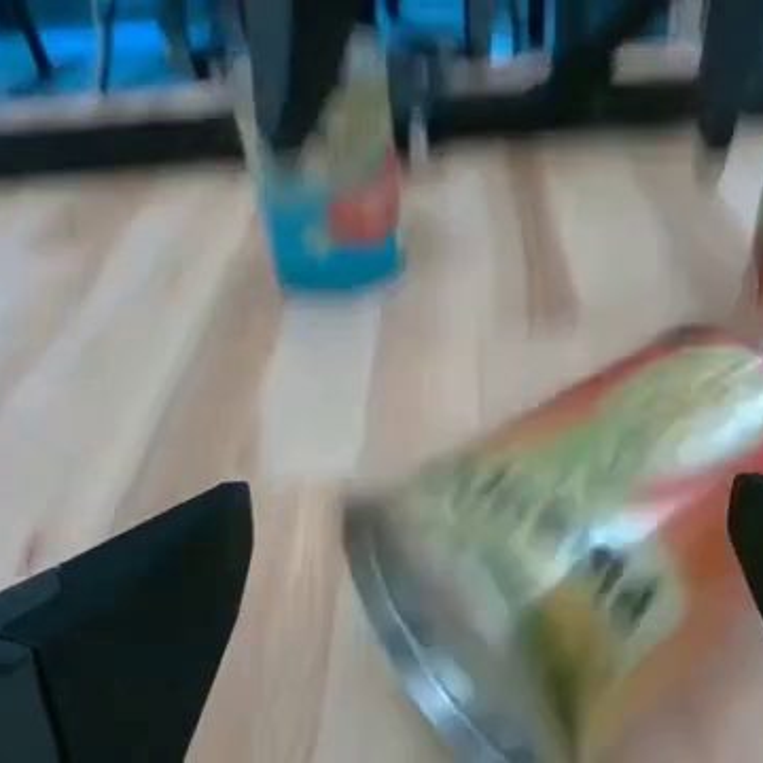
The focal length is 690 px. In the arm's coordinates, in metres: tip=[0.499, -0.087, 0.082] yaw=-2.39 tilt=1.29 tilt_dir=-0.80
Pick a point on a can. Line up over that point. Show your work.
Can: at (543, 569)
Going straight down, the gripper lands at: (491, 573)
Gap right in the picture: about 0.009 m
Gap up in the picture: about 0.000 m
Picture right, in the arm's axes = (cos(yaw), sin(yaw)) = (cos(-2.39), sin(-2.39)) = (-0.731, -0.683)
Picture up, in the arm's axes = (-sin(yaw), cos(yaw)) = (0.683, -0.731)
Move = gap right * picture right + gap up * picture up = 0.009 * (-0.731, -0.683) + 0.000 * (0.683, -0.731) = (-0.007, -0.006) m
Target = tip + move = (0.499, -0.087) + (-0.007, -0.006) = (0.492, -0.093) m
Length of the move = sqrt((-0.007)^2 + (-0.006)^2) = 0.009 m
Lined up to begin with (within 0.02 m)? 0.009 < 0.02, so yes
